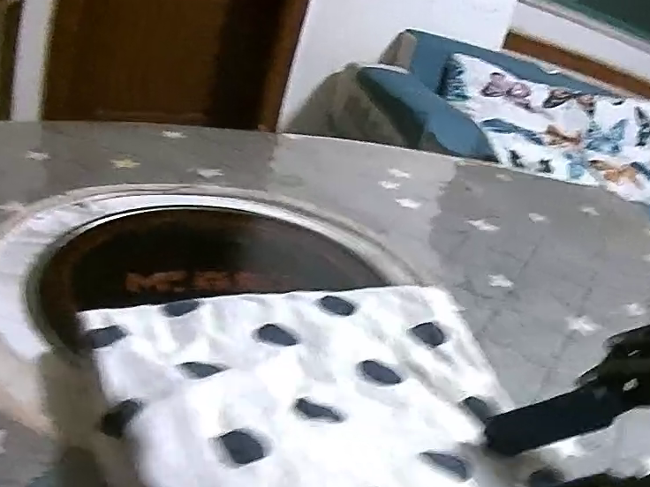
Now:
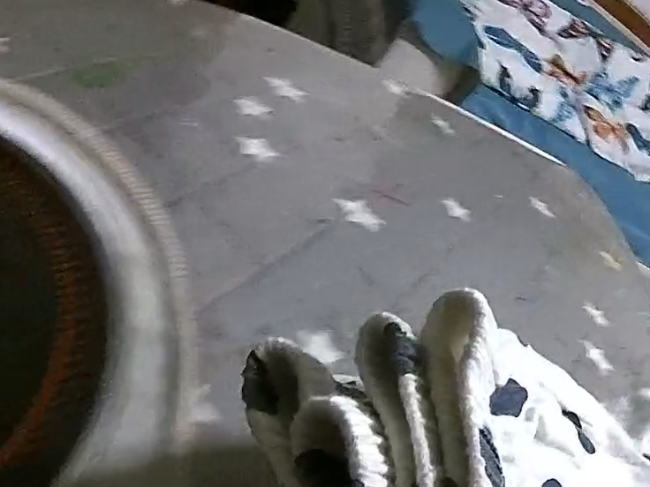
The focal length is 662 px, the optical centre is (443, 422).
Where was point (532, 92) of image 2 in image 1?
[543, 163]
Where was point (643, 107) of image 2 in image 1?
[638, 143]
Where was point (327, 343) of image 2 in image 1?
[502, 281]
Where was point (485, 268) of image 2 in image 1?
[571, 244]
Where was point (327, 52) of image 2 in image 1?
[407, 150]
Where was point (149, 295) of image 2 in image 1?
[397, 269]
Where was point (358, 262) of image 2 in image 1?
[497, 248]
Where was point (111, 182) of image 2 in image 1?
[340, 226]
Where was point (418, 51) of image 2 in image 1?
[441, 156]
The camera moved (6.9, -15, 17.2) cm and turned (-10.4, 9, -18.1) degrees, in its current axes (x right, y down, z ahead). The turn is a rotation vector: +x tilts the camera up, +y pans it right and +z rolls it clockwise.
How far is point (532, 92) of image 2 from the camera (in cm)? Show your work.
Match in image 1: (543, 163)
Lens distortion: too large to triangulate
Estimated depth ≈ 184.0 cm
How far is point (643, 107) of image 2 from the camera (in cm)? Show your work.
Match in image 1: (638, 143)
Lens distortion: too large to triangulate
Estimated depth ≈ 217.8 cm
